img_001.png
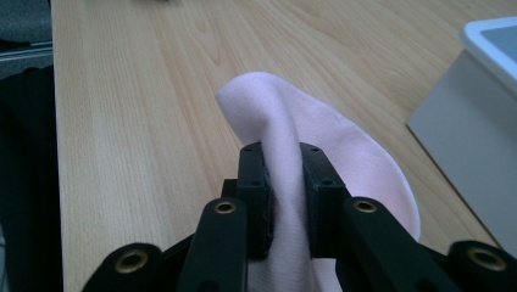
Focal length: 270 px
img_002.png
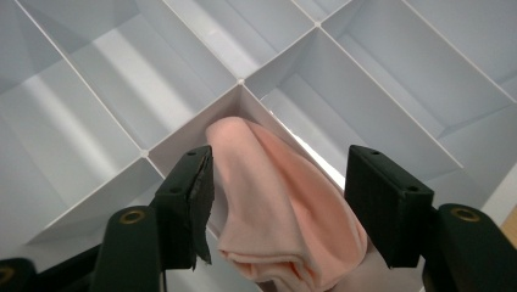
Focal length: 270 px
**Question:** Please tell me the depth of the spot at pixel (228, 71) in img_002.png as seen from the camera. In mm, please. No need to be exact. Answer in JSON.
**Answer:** {"value_mm": 140}

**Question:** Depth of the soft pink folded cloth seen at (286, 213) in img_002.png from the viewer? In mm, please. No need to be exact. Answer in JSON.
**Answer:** {"value_mm": 106}

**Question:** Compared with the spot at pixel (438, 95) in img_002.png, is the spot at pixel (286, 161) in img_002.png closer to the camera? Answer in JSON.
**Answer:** {"value": true}

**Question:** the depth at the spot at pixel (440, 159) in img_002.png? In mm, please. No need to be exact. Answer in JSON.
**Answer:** {"value_mm": 146}

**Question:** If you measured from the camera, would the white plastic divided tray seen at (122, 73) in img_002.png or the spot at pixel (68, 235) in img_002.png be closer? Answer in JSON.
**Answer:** {"value": "spot at pixel (68, 235) in img_002.png"}

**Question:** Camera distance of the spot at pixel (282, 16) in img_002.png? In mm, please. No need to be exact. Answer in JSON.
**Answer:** {"value_mm": 171}

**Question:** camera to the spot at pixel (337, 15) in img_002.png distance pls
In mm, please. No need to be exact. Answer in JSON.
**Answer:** {"value_mm": 165}

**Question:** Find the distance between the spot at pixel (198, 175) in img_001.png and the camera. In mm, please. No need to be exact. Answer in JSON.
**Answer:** {"value_mm": 171}

